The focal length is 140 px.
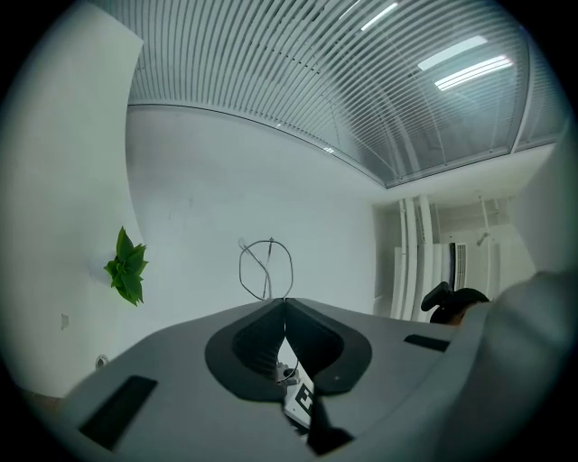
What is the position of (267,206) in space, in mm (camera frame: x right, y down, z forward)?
(-121, -138, 746)

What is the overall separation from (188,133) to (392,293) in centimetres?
227.6

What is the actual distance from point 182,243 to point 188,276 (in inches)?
6.10

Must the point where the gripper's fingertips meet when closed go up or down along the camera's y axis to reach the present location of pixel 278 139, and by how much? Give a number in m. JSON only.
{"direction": "up", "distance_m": 0.456}

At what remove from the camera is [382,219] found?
56.58 inches

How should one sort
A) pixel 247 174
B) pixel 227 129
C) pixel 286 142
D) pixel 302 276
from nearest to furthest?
pixel 227 129, pixel 286 142, pixel 247 174, pixel 302 276

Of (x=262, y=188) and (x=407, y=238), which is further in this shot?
(x=407, y=238)

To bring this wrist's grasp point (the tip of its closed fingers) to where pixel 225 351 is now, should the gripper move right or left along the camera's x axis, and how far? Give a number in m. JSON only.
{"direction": "left", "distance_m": 0.035}

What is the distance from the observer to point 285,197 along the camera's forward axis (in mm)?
809

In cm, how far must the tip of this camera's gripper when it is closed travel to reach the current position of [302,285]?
76.0

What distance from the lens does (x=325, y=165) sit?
2.361 feet

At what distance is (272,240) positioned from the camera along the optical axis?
2.414 feet

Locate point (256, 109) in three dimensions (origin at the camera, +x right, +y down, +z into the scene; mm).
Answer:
(-125, -454, 402)

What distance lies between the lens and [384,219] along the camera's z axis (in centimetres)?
146.3

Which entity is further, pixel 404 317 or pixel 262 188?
pixel 404 317

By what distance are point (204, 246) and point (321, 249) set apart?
0.707m

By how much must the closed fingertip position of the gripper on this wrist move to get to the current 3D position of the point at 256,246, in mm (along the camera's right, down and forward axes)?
(-178, 30, 586)

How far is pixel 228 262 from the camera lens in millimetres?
618

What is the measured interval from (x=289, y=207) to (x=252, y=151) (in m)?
0.375

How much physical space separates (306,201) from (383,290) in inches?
56.34

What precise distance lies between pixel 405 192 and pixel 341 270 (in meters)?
0.925

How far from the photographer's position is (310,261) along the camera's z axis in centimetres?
85.6

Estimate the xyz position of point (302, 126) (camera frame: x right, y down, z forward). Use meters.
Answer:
(0.054, -0.453, 0.507)

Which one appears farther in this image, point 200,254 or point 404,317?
point 404,317

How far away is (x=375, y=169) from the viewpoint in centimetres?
80.1

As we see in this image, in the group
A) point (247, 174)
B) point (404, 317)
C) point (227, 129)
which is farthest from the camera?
point (404, 317)

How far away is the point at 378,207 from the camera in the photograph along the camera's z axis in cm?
138.6
